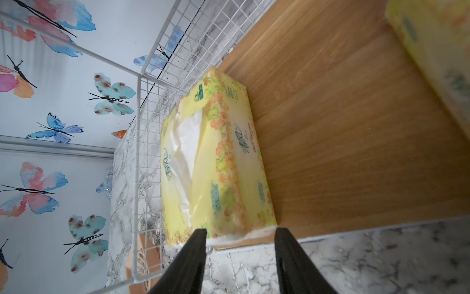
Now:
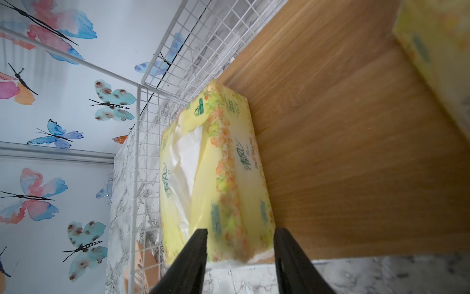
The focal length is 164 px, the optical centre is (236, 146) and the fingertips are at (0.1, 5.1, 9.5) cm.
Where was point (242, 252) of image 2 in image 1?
[240, 226]
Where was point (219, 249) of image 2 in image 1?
[218, 225]
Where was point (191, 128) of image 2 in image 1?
[190, 113]
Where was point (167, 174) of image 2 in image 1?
[168, 158]
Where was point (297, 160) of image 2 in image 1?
[293, 143]
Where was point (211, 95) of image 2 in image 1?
[211, 81]
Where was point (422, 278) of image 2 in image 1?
[409, 247]
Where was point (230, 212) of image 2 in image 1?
[229, 190]
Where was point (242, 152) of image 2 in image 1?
[241, 136]
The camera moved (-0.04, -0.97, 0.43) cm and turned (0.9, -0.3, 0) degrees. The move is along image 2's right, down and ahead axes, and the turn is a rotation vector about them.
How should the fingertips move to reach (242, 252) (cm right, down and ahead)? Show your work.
Match in image 1: (240, 226)
Lens distortion: small
Without the rotation = (240, 226) rotated by (-0.9, 0.3, 0) degrees = (241, 229)
Disparity in y = 229 − 252 = -23 px
Pixels from centre = 229 − 146 = 83 px
Depth = (focal length × move down − pixels from centre × move ahead) / disparity = (164 × (-0.97) − 83 × 0.43) / (-23) = (-159.08 − 35.69) / (-23) = -194.77 / (-23) = 8.5 cm
Right of the camera ≈ 0.3 cm
Down from the camera ≈ 5.1 cm
From the fingertips = (right, down, depth) − fingertips = (0.3, 5.1, 8.5) − (0.1, 5.1, 9.5) = (0.2, 0.0, -1.0) cm
Would the fingertips close on that exact spot? yes
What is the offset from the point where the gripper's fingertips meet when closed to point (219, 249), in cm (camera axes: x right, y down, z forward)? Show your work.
Match in image 1: (218, 225)
Lens distortion: small
Without the rotation = (218, 225) rotated by (-0.9, 0.3, 0) degrees = (219, 228)
Disparity in y = 228 − 249 = -21 px
Pixels from centre = 228 − 146 = 82 px
Depth = (focal length × move down − pixels from centre × move ahead) / disparity = (164 × (-0.97) − 82 × 0.43) / (-21) = (-159.08 − 35.26) / (-21) = -194.34 / (-21) = 9.3 cm
Right of the camera ≈ -1.0 cm
Down from the camera ≈ 5.4 cm
From the fingertips = (right, down, depth) − fingertips = (-1.0, 5.4, 9.3) − (0.1, 5.1, 9.5) = (-1.1, 0.3, -0.2) cm
Would the fingertips close on that exact spot? yes
